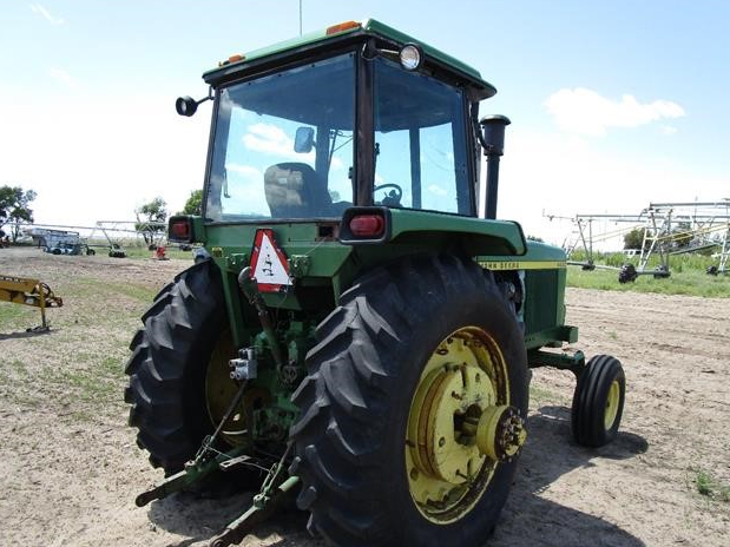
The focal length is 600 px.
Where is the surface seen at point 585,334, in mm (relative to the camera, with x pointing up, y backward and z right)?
(-1021, -9972, 3707)

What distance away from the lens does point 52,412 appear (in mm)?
5186

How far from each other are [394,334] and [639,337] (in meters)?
8.51

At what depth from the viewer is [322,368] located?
245cm

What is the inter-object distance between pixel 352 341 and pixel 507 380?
123 centimetres

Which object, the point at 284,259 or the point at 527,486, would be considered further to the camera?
the point at 527,486

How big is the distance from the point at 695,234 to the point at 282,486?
23.0 meters

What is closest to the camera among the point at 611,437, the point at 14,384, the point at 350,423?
the point at 350,423

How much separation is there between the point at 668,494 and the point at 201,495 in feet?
9.62

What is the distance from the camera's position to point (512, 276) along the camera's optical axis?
4764 millimetres

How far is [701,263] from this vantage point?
79.4ft

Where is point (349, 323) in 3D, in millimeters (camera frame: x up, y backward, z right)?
(-210, -2499, -64)

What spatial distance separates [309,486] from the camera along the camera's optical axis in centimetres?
239

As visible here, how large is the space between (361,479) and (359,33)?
6.56ft

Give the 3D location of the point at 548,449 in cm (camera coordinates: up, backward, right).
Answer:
(-137, -461, 143)

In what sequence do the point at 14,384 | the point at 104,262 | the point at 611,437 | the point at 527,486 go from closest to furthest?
1. the point at 527,486
2. the point at 611,437
3. the point at 14,384
4. the point at 104,262

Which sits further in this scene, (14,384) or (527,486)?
(14,384)

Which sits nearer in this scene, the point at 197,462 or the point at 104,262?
the point at 197,462

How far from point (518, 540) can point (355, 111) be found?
2.37 meters

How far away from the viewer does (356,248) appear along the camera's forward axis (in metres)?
2.79

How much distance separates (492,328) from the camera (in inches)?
123

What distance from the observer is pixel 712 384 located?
22.3ft

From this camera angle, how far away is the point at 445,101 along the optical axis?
3492mm
